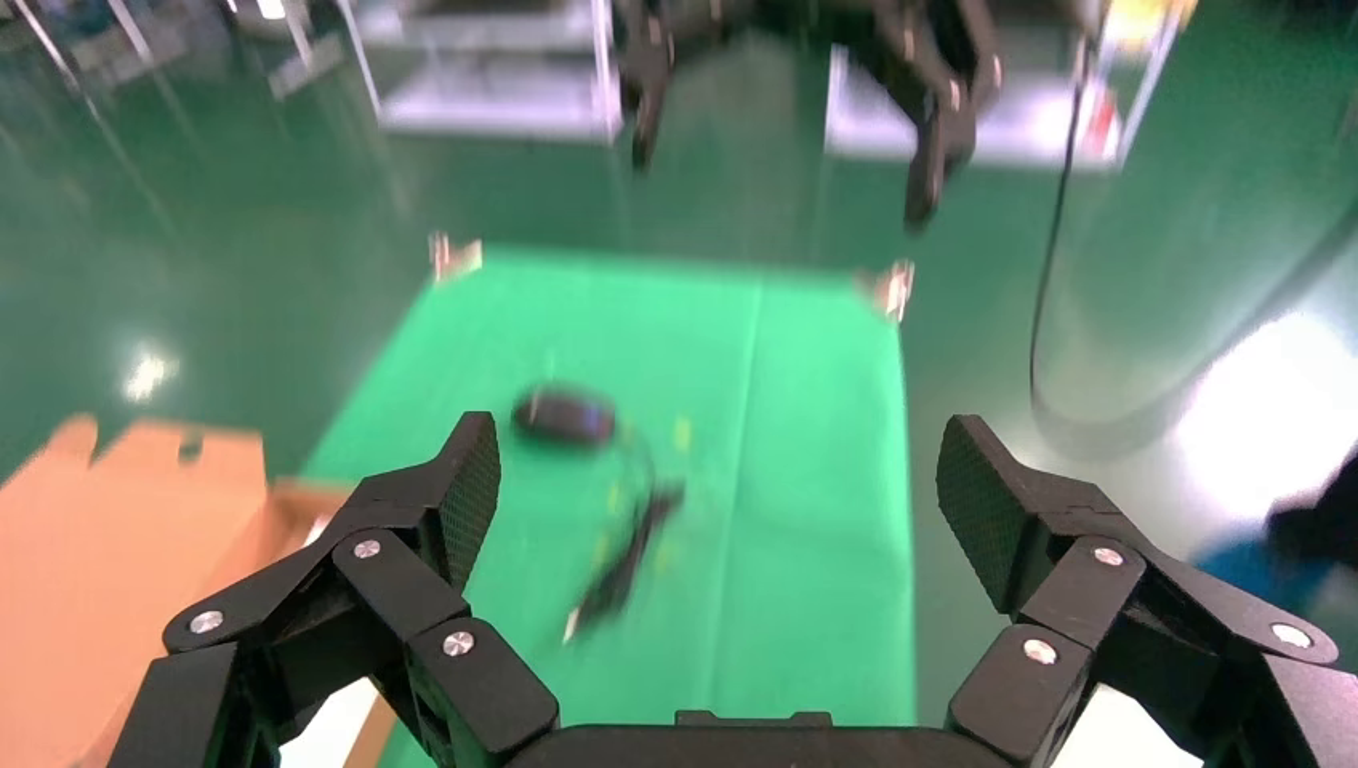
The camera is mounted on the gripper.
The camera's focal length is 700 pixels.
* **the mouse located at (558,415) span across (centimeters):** 5.3
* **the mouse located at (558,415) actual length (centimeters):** 10.0
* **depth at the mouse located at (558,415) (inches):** 26.6
